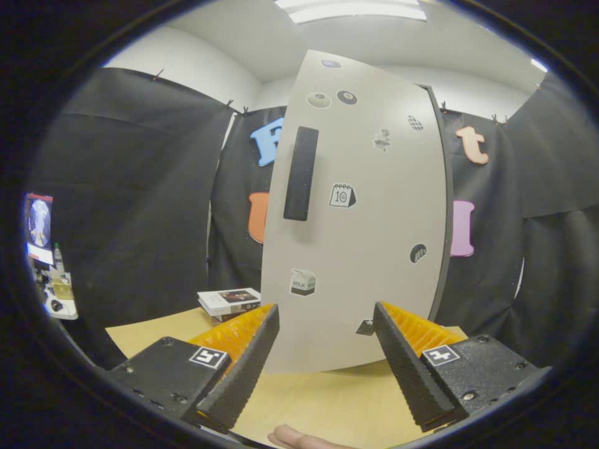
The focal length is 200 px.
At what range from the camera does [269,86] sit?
1.596 metres

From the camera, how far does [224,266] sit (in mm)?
1092

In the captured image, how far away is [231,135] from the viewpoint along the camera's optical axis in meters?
1.237

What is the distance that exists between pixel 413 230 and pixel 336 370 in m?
0.501

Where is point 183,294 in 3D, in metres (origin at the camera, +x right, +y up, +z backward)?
(-0.677, -0.444, -0.968)

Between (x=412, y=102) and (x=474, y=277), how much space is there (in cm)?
96.6

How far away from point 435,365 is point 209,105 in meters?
1.523

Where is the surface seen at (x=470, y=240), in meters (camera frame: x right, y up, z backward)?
(0.830, -0.080, -0.739)

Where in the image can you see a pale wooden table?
(314, 406)

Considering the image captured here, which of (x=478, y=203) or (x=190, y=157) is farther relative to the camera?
(x=190, y=157)

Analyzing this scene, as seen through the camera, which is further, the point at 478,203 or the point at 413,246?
the point at 478,203

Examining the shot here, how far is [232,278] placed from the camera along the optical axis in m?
1.062

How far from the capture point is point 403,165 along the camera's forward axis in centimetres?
31.0

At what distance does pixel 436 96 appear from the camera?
0.869 m

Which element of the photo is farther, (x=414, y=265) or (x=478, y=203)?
(x=478, y=203)

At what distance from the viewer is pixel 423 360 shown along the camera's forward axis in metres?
0.060

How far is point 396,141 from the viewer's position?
1.013ft

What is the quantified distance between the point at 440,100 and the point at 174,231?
186.9 centimetres

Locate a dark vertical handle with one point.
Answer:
(300, 173)
